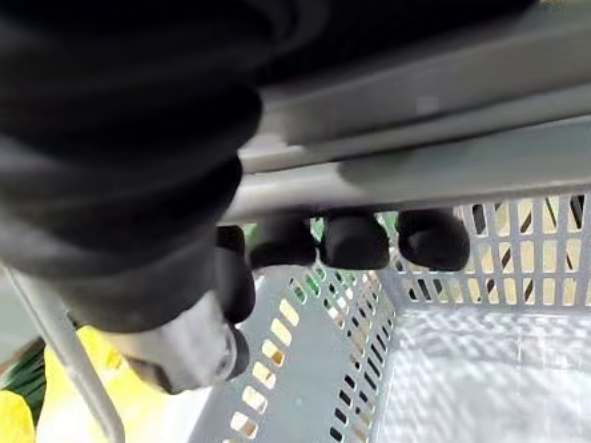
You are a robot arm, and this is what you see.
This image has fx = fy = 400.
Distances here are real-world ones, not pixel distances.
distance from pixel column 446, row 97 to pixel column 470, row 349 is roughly 11.6 in
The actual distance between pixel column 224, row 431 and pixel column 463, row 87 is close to 6.4 in.
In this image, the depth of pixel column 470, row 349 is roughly 12.6 in.
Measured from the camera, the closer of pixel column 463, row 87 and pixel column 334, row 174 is pixel column 463, row 87.
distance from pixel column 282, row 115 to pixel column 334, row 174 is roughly 0.7 in
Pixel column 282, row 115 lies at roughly 3.7 in from the camera.
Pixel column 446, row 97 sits 3.1 in from the camera.
